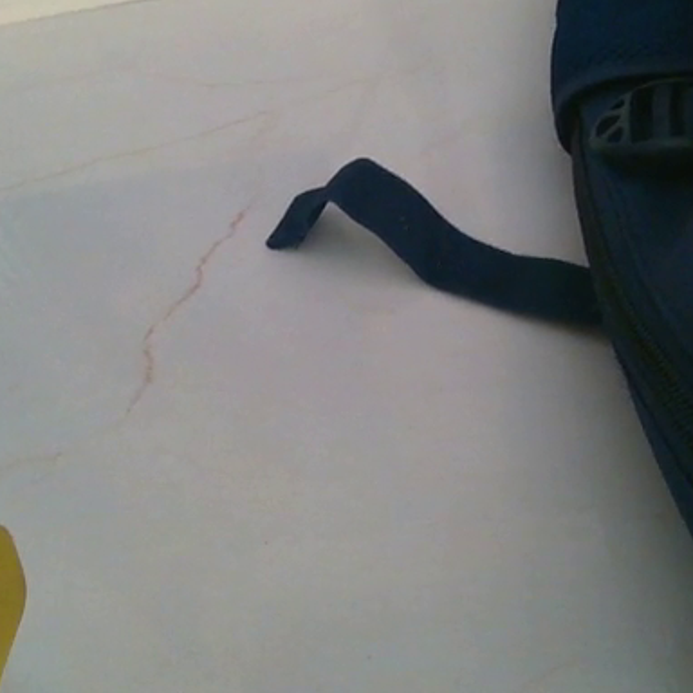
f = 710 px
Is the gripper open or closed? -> Can't tell from this view
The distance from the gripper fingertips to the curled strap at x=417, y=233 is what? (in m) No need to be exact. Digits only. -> 0.15
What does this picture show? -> A dark blue bag at the right edge has a loose strap lying across a pale surface with reddish-brown vein-like lines, and part of something yellow shows at the lower left.
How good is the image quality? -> The picture is a bit soft and grainy, with fairly even but dull lighting.
